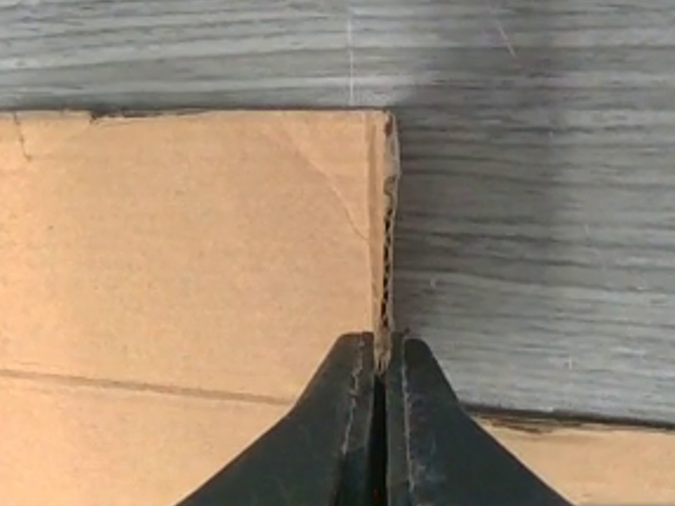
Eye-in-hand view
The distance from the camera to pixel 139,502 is 212 mm.
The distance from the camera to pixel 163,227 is 193 mm.
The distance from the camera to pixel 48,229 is 201 mm.
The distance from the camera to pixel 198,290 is 194 mm.
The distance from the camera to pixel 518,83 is 164 mm.
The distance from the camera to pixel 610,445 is 175 mm.
